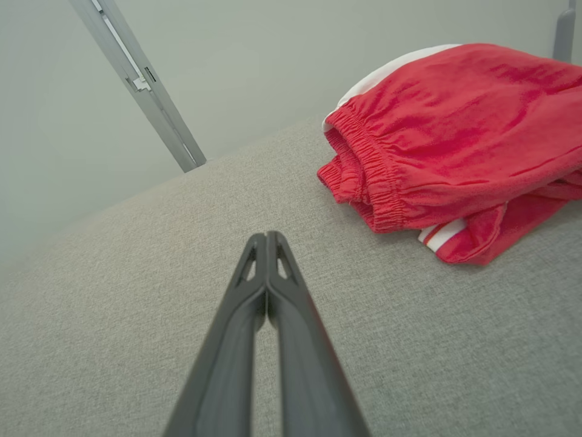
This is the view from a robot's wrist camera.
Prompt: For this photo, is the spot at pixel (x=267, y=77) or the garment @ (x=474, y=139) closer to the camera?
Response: the garment @ (x=474, y=139)

